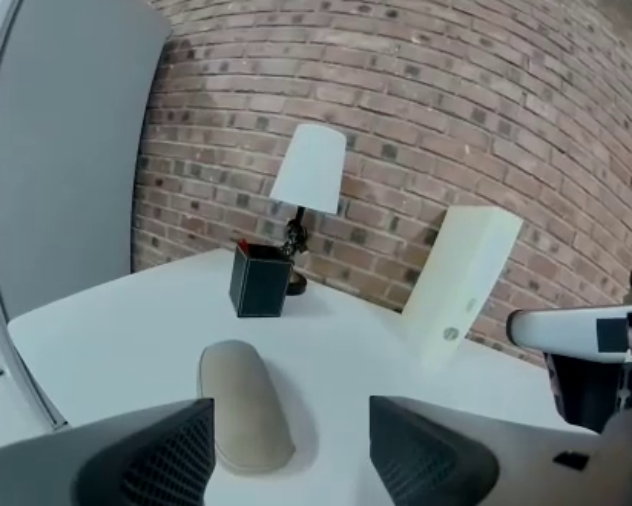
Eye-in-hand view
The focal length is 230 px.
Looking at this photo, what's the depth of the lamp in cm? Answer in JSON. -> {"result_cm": 48.3}
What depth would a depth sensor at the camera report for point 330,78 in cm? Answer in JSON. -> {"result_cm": 58.1}
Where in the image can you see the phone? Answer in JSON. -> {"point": null}
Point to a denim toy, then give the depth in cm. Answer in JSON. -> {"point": null, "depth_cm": null}
